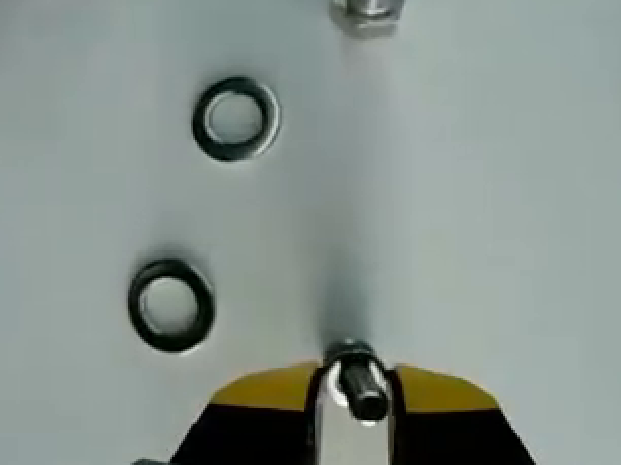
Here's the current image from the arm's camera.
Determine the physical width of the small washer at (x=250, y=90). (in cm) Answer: Maybe 3.5 centimetres.
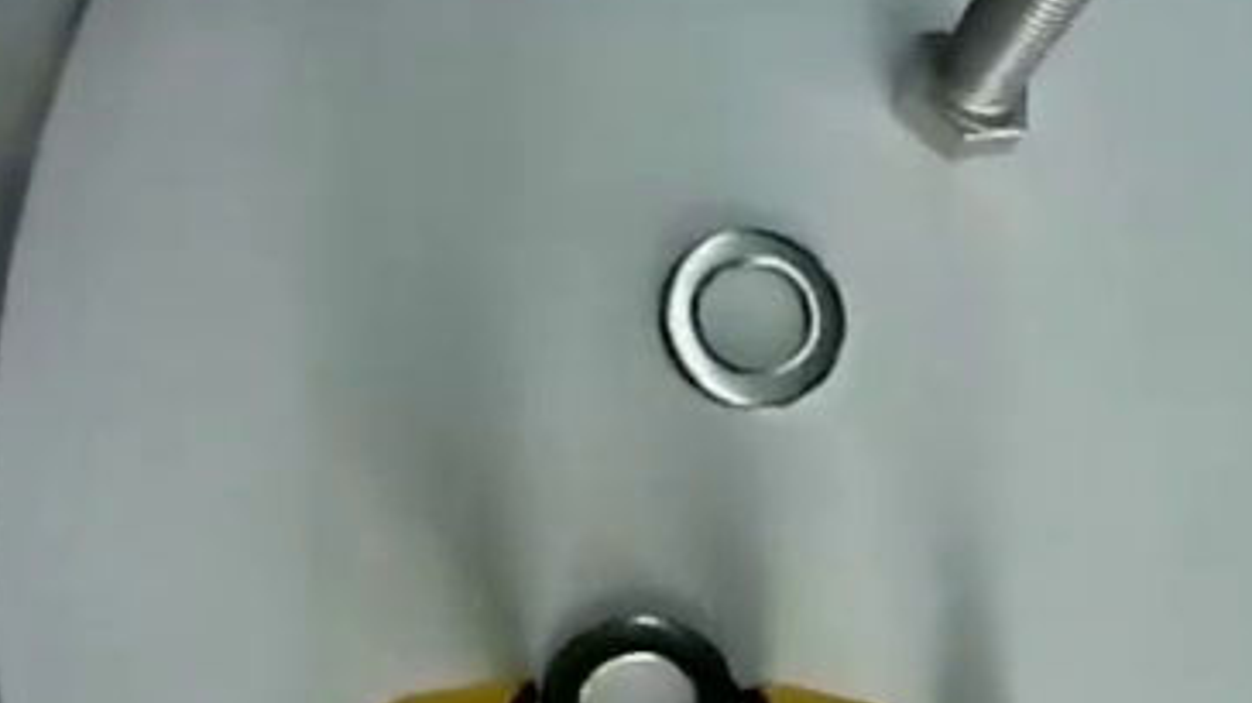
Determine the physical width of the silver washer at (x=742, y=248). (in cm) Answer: Maybe 3.5 centimetres.
